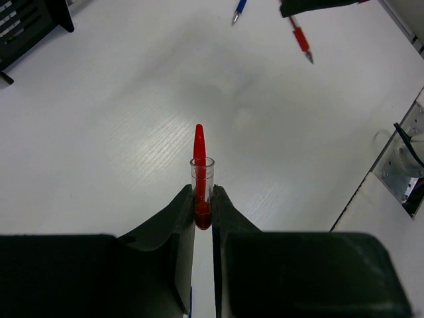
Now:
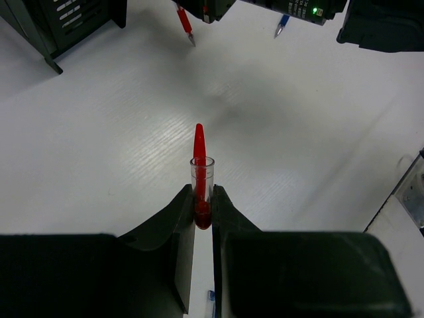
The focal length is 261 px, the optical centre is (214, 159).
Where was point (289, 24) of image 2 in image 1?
[245, 10]
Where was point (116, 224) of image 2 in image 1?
[82, 226]
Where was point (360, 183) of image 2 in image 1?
[335, 163]
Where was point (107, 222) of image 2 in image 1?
[72, 225]
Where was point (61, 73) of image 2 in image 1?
[12, 83]
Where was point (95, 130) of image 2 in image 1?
[52, 136]
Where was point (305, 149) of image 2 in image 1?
[273, 134]
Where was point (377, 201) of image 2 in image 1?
[355, 179]
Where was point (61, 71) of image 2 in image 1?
[12, 81]
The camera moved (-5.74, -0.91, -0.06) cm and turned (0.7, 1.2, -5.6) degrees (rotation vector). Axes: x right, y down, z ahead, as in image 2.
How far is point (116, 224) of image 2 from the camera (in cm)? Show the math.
Same point in image 1: (82, 226)
Lens distortion: small
Without the rotation = (82, 226) rotated by (-0.7, -1.2, 5.6) degrees = (68, 216)
Parallax in x = 68 - 116 = -48 px
Pixels from centre = 68 - 214 = -146 px
Depth = (focal length * move right - pixels from centre * move ahead) / parallax = (261 * (-5.74) - (-146) * (-0.06)) / (-48) = (-1498.14 - 8.76) / (-48) = -1506.9 / (-48) = 31.4 cm
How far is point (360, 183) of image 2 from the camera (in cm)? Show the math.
Same point in image 1: (335, 163)
Lens distortion: small
Without the rotation = (335, 163) rotated by (-0.7, -1.2, 5.6) degrees = (327, 178)
Parallax in x = 327 - 360 = -33 px
Pixels from centre = 327 - 214 = 113 px
Depth = (focal length * move right - pixels from centre * move ahead) / parallax = (261 * (-5.74) - 113 * (-0.06)) / (-33) = (-1498.14 - (-6.78)) / (-33) = -1491.36 / (-33) = 45.2 cm
